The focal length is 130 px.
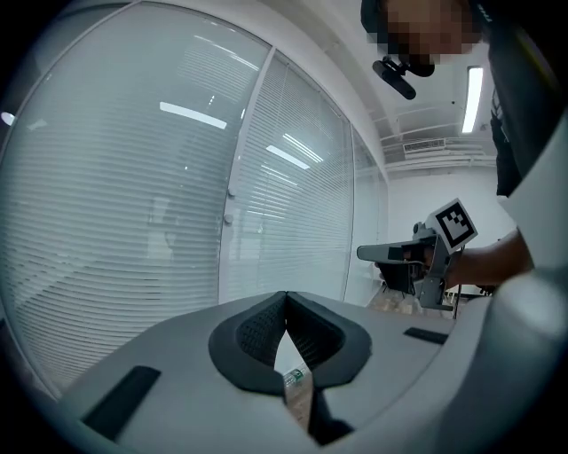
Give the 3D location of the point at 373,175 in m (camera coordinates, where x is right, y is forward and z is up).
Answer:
(1.367, 1.799, 0.792)

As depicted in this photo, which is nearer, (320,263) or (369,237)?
(320,263)

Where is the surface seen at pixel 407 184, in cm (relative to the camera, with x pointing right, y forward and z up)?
(312.1, 263.9, 104.8)

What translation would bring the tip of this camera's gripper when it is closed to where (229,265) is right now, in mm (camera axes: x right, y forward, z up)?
(-221, 367, -98)

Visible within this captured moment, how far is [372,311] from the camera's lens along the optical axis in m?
0.065

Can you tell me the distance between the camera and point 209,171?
0.427 meters

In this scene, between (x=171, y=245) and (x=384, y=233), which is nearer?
(x=171, y=245)

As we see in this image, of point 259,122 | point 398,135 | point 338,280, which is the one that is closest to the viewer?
point 259,122

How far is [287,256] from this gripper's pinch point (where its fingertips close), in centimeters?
56.9

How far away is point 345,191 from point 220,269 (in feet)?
3.614

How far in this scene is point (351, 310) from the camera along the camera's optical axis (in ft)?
0.229

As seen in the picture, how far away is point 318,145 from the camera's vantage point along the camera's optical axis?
838 mm

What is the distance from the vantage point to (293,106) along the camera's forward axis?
2.249 feet

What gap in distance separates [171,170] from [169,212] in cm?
13.9

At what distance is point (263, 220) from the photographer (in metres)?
0.573

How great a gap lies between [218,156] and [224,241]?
323 mm

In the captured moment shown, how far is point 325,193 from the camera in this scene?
34.81 inches

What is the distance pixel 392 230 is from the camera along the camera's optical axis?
8.812 ft

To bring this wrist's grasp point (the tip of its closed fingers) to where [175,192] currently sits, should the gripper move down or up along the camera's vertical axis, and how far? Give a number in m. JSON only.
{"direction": "up", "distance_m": 0.161}

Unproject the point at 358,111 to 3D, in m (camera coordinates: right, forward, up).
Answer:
(1.167, 1.603, 1.846)

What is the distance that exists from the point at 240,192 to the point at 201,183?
0.487 ft

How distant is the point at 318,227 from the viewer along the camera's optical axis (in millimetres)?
833

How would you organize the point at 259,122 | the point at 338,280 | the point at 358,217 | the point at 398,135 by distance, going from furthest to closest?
the point at 398,135 → the point at 358,217 → the point at 338,280 → the point at 259,122

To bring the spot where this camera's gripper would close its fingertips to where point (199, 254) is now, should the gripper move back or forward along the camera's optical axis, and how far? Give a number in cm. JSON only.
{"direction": "forward", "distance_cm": 30.4}

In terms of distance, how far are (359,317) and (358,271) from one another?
5.197ft

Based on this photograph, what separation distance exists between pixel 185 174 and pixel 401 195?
4023 millimetres

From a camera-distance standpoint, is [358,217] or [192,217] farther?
[358,217]
